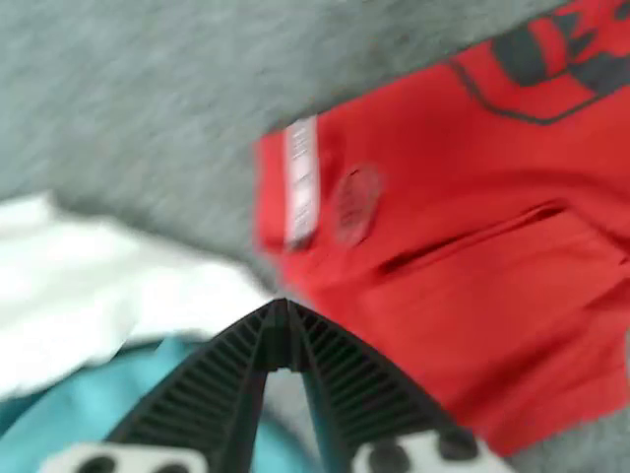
the white label at pixel column 300, row 182 width across: 1.5 centimeters
depth of the white label at pixel column 300, row 182: 19.4 centimeters
the white label at pixel column 300, row 182 size along longest axis: 5.7 centimeters
